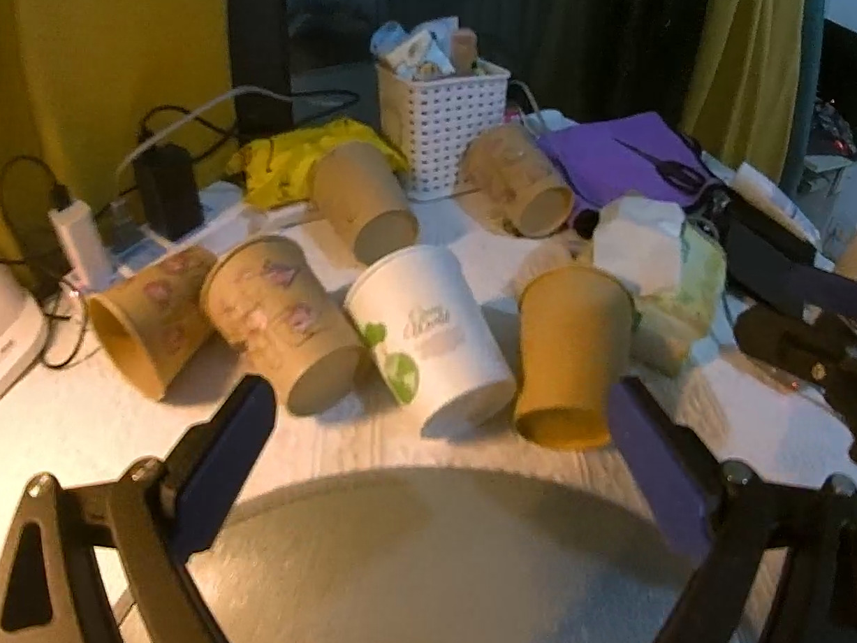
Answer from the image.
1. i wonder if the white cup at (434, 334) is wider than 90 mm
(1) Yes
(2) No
2
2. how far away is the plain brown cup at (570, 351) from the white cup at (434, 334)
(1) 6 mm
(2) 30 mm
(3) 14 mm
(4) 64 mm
4
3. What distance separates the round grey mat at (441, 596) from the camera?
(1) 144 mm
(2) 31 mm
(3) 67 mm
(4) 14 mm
1
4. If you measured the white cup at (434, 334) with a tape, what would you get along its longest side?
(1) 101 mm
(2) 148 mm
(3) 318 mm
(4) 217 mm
1
